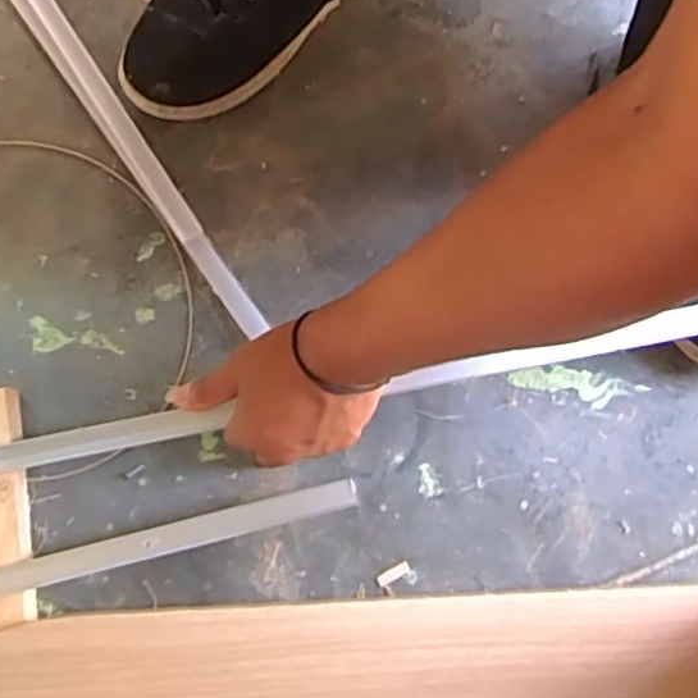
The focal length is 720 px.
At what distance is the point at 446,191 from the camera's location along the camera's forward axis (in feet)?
1.702

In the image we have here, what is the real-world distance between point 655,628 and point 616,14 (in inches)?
17.22

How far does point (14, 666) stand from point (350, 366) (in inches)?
10.84

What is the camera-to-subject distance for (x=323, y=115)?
539mm

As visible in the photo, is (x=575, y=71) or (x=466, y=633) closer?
(x=466, y=633)

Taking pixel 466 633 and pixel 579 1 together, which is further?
pixel 579 1

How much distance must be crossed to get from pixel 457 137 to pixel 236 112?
6.59 inches

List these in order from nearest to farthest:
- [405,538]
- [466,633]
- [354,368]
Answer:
[354,368] → [466,633] → [405,538]

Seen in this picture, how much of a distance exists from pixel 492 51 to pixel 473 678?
438 mm

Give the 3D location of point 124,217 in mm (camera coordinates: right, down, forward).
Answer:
(-164, -97, 525)

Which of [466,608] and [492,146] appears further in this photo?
[492,146]

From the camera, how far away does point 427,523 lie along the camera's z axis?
476 millimetres

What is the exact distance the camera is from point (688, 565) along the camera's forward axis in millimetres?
469

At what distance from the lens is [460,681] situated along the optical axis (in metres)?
0.418

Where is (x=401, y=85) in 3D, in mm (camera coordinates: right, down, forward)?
(40, -200, 543)

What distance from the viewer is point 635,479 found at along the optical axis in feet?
1.576

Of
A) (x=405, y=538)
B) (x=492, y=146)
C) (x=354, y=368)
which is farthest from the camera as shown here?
(x=492, y=146)

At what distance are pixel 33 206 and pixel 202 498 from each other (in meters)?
0.249

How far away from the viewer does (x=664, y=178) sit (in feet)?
0.629

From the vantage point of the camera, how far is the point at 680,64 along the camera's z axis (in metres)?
0.179

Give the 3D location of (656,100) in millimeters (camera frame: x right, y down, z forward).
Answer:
(84, -68, 197)

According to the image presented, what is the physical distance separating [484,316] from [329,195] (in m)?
0.277

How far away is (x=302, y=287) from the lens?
512 millimetres
